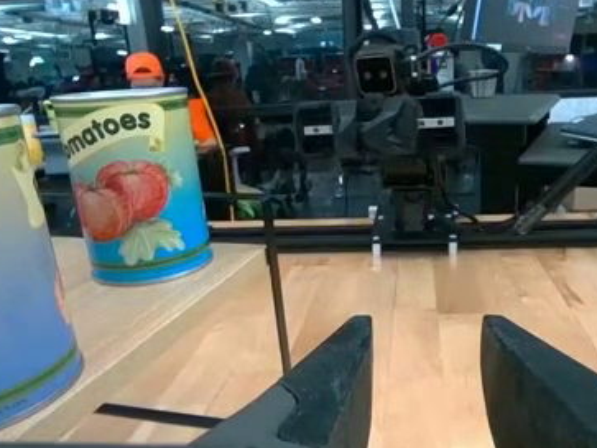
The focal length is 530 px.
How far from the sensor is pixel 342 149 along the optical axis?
0.575 meters

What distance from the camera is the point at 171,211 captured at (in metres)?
0.293

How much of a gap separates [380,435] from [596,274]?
1.288ft

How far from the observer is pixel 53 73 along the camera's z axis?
3.395m

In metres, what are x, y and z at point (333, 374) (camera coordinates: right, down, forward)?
(0.005, 0.022, 0.077)

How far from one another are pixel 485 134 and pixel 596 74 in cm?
268.1

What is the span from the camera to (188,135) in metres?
0.302

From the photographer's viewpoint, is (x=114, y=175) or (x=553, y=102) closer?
(x=114, y=175)

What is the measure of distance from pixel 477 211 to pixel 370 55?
56.0 centimetres

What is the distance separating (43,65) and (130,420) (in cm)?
341.9

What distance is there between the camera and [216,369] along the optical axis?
0.492 meters

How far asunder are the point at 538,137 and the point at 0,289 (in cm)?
118.8

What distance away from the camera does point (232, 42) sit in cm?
323.4

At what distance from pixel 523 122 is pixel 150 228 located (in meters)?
0.922

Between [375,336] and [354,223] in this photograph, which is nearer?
[375,336]

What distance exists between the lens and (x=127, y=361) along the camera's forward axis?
22.5 cm

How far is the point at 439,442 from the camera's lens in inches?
14.16

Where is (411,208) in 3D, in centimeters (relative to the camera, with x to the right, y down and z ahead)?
(16.0, -2.2, 73.5)

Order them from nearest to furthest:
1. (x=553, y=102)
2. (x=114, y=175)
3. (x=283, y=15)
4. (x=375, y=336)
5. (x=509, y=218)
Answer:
(x=114, y=175), (x=375, y=336), (x=509, y=218), (x=553, y=102), (x=283, y=15)

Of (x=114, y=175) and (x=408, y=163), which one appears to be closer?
(x=114, y=175)

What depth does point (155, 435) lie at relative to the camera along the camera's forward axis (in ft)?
1.344

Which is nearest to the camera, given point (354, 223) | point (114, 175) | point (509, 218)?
point (114, 175)

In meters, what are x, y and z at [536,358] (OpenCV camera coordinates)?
(0.037, 0.021, 0.079)
